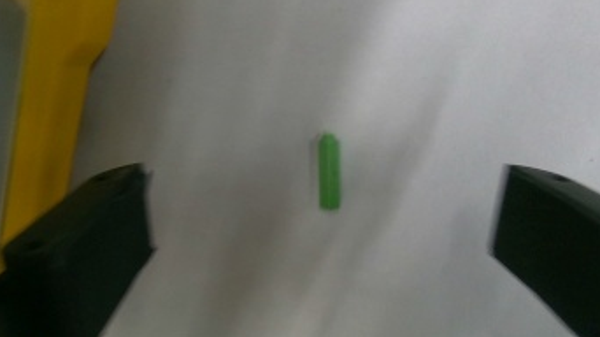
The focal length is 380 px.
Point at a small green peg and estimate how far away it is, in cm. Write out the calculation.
Location: (328, 172)
Opposite edges: (329, 134), (329, 209)
Span in pixels = 209 - 134 = 75 px
Real span ~ 2.6 cm
Depth = focal length * real span / span in pixels = 380 * 2.6 / 75 = 13.2 cm
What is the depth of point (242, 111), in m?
0.131
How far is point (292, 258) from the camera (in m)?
0.142
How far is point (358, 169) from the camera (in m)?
0.130
